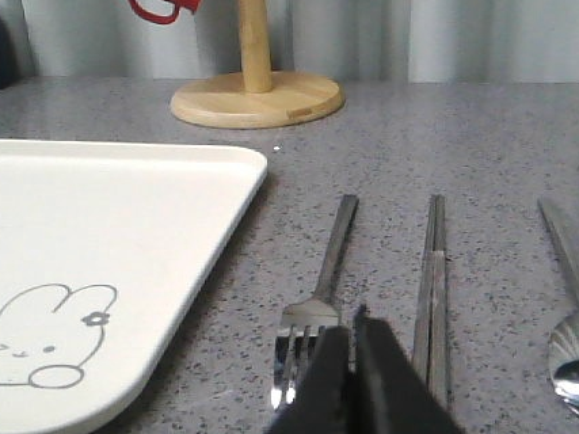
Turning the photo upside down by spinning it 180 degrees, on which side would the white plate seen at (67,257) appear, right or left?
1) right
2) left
1) right

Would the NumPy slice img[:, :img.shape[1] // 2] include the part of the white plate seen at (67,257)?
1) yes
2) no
1) yes

